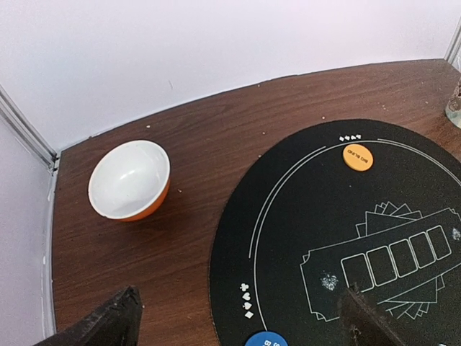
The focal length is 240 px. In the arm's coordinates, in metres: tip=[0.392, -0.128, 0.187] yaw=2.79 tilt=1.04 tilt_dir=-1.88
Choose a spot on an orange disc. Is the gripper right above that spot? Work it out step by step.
Orange disc: pixel (357, 156)
Where the gripper would land: (253, 318)
Error right in the picture ≈ 0.165 m
Error up in the picture ≈ 0.211 m
Picture right, in the arm's axes = (cos(yaw), sin(yaw)) = (cos(2.79), sin(2.79)) = (-0.939, 0.344)
Picture up, in the arm's axes = (-sin(yaw), cos(yaw)) = (-0.344, -0.939)
Move = error right * picture right + error up * picture up = 0.165 * (-0.939, 0.344) + 0.211 * (-0.344, -0.939) = (-0.228, -0.141) m
Target = tip + move = (0.392, -0.128) + (-0.228, -0.141) = (0.164, -0.269) m
Distance to move = sqrt((-0.228)^2 + (-0.141)^2) = 0.268 m
Lined up (within 0.02 m)? 0.268 >= 0.02, so no
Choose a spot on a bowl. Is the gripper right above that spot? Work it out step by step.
Bowl: pixel (128, 185)
Where the gripper would land: (253, 318)
Error right in the picture ≈ -0.171 m
Error up in the picture ≈ 0.167 m
Picture right, in the arm's axes = (cos(yaw), sin(yaw)) = (cos(2.79), sin(2.79)) = (-0.939, 0.344)
Picture up, in the arm's axes = (-sin(yaw), cos(yaw)) = (-0.344, -0.939)
Move = error right * picture right + error up * picture up = -0.171 * (-0.939, 0.344) + 0.167 * (-0.344, -0.939) = (0.103, -0.216) m
Target = tip + move = (0.392, -0.128) + (0.103, -0.216) = (0.495, -0.344) m
Distance to move = sqrt(0.103^2 + (-0.216)^2) = 0.239 m
Lined up (within 0.02 m)? 0.239 >= 0.02, so no
